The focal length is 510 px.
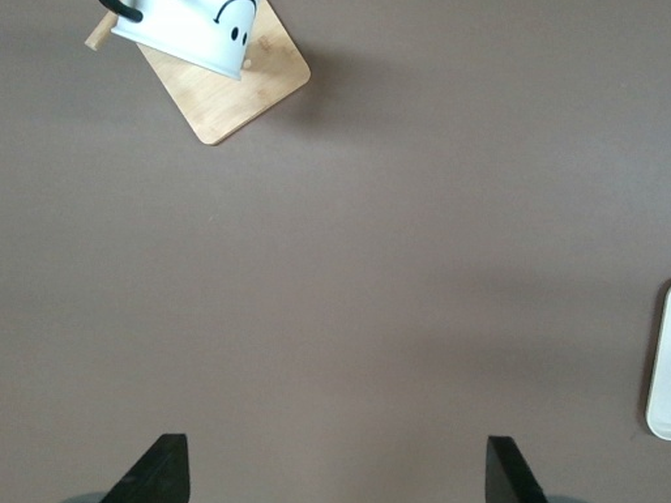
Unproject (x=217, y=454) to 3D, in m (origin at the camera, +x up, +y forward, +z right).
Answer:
(-0.276, 0.688, -0.160)

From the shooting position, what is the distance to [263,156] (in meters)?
0.64

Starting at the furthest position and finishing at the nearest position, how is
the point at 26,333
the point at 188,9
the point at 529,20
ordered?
the point at 26,333, the point at 529,20, the point at 188,9

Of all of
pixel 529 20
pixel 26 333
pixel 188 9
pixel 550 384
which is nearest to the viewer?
pixel 188 9

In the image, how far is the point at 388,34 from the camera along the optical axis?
24.11 inches

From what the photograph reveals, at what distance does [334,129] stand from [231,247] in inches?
7.75

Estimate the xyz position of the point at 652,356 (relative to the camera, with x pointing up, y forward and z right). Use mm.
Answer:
(-135, 622, 411)

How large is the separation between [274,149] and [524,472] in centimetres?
56.1

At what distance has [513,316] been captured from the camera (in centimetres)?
63.3

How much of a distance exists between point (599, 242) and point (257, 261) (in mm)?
433

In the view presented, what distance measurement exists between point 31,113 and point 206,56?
1.387 feet

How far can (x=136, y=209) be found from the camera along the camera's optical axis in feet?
2.17

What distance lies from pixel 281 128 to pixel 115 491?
21.93 inches

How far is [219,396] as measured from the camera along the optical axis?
2.228 feet

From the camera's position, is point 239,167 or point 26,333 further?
point 26,333

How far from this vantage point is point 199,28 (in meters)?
0.35

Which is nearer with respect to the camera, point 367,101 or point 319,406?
point 367,101

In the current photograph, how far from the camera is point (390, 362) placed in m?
0.65

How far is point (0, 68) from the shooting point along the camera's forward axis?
659 mm

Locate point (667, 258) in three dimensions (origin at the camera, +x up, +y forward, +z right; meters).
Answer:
(-0.008, 0.608, 0.419)

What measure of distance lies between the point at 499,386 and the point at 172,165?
0.51m

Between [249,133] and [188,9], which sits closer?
[188,9]

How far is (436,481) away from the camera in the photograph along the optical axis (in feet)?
2.18
